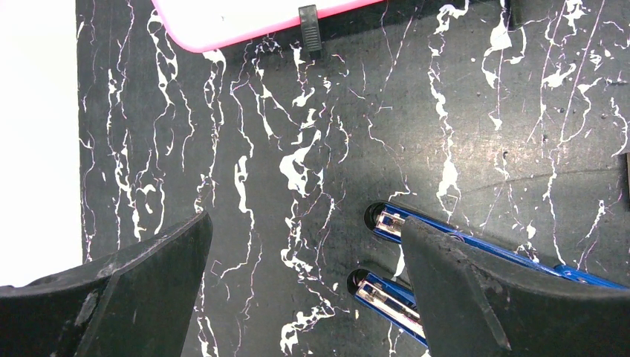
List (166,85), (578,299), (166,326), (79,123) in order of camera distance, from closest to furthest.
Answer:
(578,299)
(166,326)
(166,85)
(79,123)

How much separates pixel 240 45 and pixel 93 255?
278 mm

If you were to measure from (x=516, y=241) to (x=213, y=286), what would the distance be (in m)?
0.263

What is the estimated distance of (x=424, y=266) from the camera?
119mm

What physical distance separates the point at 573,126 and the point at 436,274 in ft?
0.643

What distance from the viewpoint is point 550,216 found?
0.227m

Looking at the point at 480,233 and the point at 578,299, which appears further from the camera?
the point at 480,233

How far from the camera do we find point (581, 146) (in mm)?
221

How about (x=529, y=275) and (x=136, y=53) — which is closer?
(x=529, y=275)

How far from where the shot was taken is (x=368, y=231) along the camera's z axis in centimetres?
26.5

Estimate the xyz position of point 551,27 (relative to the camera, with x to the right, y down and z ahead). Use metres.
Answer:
(0.173, -0.109, 0.225)

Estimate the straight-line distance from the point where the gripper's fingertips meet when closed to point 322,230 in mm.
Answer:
131

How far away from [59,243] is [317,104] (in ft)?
1.112

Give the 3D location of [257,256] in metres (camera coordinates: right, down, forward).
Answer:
(-0.048, 0.069, 0.295)

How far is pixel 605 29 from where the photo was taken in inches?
8.54

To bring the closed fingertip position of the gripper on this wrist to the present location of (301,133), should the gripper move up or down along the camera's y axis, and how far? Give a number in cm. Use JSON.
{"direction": "up", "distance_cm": 6.0}

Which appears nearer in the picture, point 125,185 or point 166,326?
point 166,326

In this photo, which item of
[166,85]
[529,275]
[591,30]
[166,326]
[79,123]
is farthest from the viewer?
[79,123]

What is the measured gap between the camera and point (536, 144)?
22.9cm

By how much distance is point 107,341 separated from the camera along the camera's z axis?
0.244ft

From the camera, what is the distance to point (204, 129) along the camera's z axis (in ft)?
1.017

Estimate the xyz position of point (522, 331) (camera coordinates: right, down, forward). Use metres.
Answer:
(0.043, 0.030, 0.064)

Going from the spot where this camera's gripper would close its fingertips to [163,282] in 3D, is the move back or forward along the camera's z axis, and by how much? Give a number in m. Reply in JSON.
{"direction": "back", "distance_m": 0.047}

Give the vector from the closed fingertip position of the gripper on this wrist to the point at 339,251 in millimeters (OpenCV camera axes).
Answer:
(28, 41, 124)

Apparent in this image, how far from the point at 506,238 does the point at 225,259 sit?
0.238 m

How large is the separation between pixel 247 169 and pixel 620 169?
0.918 feet

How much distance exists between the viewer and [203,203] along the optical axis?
31.1 cm
